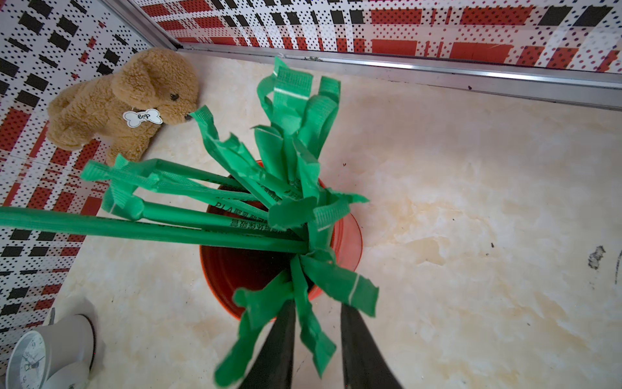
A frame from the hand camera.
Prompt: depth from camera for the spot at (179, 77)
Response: ~37.4 centimetres.

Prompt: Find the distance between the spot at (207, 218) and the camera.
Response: ~12.3 centimetres.

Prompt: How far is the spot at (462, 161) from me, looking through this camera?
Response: ~26.2 centimetres.

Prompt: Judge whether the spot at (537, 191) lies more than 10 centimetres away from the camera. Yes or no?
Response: Yes.

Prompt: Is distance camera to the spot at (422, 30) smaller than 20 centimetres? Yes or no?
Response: No.

